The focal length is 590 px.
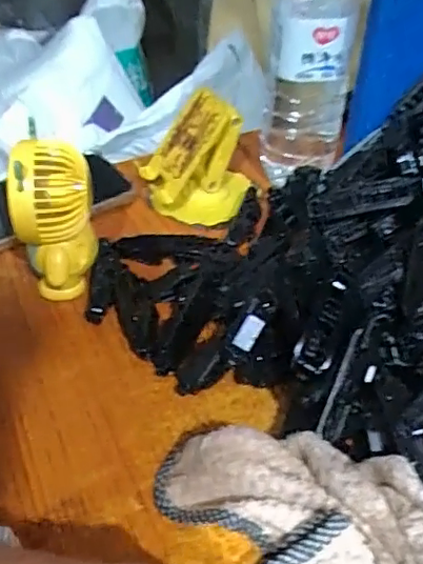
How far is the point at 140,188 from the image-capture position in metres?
0.509

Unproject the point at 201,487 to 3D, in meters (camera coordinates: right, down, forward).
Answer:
(-0.005, 0.101, 0.301)

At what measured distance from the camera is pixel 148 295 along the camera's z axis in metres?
0.404

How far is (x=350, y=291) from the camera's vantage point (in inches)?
14.20

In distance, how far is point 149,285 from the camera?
0.407 meters

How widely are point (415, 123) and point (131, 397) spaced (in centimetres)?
28.5

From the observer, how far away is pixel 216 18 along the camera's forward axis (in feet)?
3.982

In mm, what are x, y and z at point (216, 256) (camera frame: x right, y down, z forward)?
(3, -19, 425)

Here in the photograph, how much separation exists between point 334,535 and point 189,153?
30.3cm

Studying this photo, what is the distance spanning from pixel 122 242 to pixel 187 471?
0.629 ft

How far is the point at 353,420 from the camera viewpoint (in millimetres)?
327

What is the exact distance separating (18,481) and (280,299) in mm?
179

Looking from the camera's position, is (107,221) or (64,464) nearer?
(64,464)

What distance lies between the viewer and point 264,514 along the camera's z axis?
0.285 meters

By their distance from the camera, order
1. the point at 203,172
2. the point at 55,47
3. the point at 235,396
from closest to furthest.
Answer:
1. the point at 235,396
2. the point at 203,172
3. the point at 55,47

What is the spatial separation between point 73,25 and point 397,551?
900 millimetres

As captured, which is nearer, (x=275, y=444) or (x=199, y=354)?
(x=275, y=444)

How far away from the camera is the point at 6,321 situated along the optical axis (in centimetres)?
40.6

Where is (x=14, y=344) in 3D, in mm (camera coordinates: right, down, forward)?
(-131, 41, 395)

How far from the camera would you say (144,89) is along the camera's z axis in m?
1.071

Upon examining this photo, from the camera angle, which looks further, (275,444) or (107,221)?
(107,221)

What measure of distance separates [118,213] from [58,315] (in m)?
0.121

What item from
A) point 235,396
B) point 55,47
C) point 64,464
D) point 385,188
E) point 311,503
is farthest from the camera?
point 55,47
